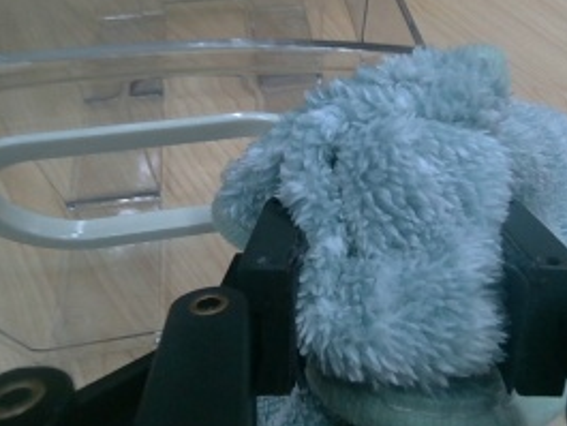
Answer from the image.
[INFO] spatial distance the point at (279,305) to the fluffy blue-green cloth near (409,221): 27 mm
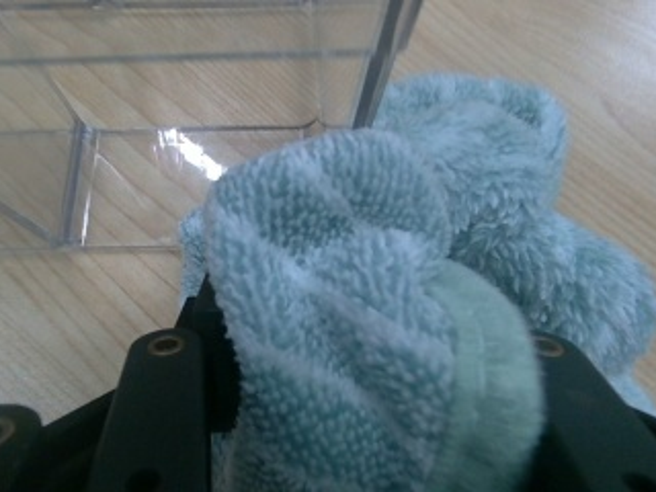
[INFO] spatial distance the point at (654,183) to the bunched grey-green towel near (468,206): 99 mm
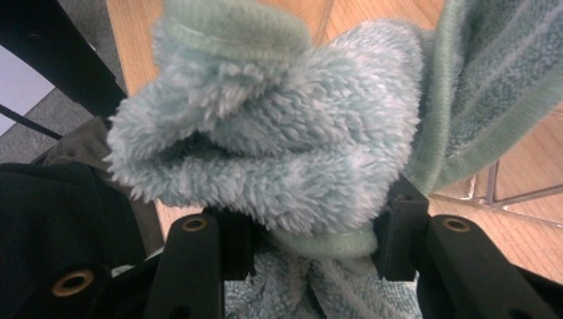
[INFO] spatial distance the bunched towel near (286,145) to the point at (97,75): 356 mm
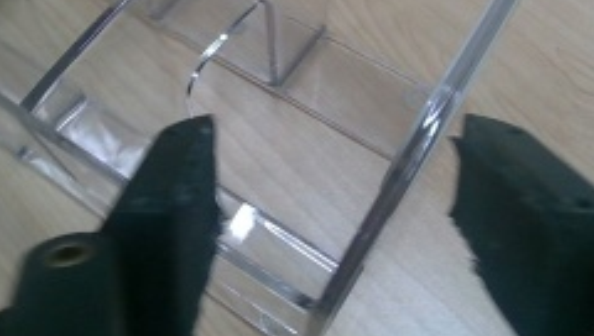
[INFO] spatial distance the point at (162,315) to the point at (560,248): 54 mm
